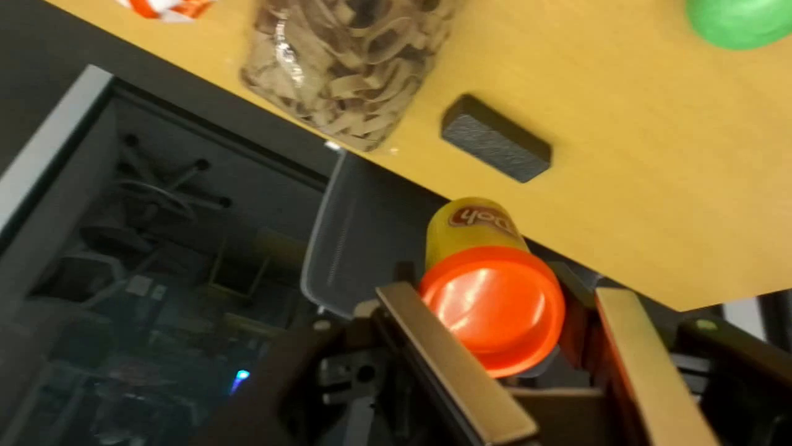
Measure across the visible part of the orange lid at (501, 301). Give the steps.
True size ~ 4.6 cm
Edge pixels: (457, 253), (549, 353)
Apparent size = sqrt((549 - 457)**2 + (353 - 253)**2) = 136 px
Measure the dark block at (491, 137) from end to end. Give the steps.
True size ~ 13.0 cm
Edge pixels: (447, 111), (544, 170)
Apparent size = sqrt((544 - 447)**2 + (170 - 111)**2) = 114 px
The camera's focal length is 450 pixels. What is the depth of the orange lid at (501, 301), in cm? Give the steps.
Depth = focal length * true size / apparent size = 450 * 4.6 / 136 = 15.2 cm
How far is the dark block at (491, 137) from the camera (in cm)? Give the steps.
Depth = focal length * true size / apparent size = 450 * 13.0 / 114 = 51.3 cm
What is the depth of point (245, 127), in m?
2.51
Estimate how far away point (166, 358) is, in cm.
324.9
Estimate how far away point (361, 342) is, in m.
0.12
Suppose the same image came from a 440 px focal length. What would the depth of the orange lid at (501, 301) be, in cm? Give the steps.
Depth = focal length * true size / apparent size = 440 * 4.6 / 136 = 14.9 cm
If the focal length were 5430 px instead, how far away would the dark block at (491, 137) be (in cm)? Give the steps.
Depth = focal length * true size / apparent size = 5430 * 13.0 / 114 = 619.2 cm
